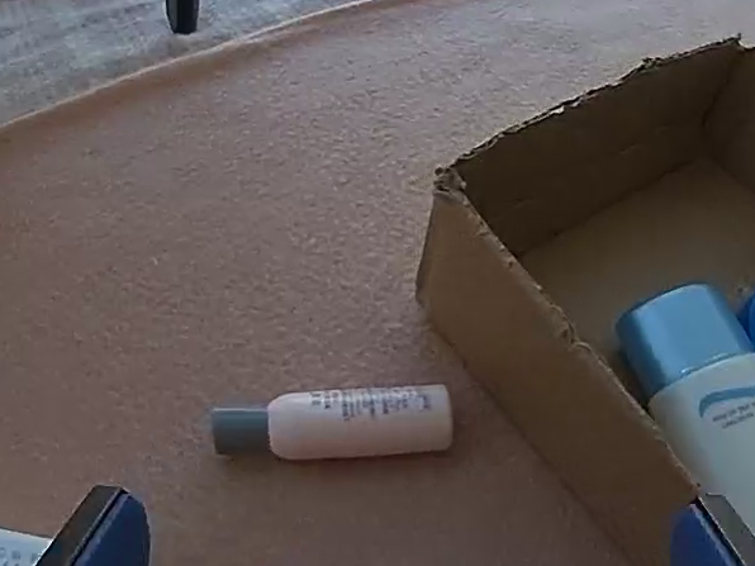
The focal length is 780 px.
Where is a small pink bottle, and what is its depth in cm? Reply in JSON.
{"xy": [375, 422], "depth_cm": 22.7}
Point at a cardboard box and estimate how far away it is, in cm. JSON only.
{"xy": [712, 165], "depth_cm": 32.5}
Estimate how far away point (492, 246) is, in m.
0.207
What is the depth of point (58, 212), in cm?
28.0
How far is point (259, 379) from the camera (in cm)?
24.9
